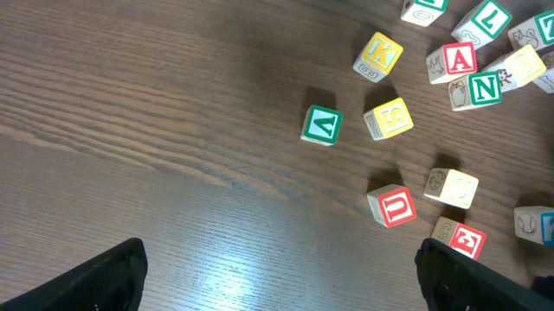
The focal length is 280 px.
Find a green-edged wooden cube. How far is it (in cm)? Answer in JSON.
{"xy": [324, 117], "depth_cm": 25.7}
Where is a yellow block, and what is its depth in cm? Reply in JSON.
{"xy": [382, 53], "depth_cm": 26.0}
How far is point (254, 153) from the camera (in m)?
0.286
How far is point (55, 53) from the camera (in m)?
0.284
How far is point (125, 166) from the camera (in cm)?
28.3
